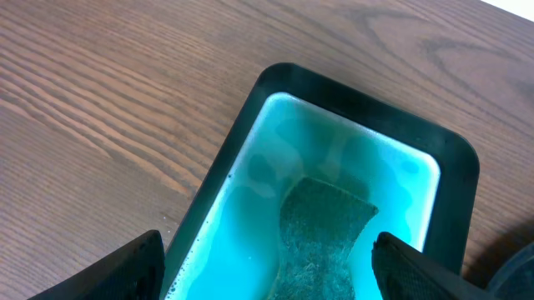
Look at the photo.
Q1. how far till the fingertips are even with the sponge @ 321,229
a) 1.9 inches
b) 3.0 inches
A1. b

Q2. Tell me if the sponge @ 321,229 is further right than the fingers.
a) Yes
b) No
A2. a

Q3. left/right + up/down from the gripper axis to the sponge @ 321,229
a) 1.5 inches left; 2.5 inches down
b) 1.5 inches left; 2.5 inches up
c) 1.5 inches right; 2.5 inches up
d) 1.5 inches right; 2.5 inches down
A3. d

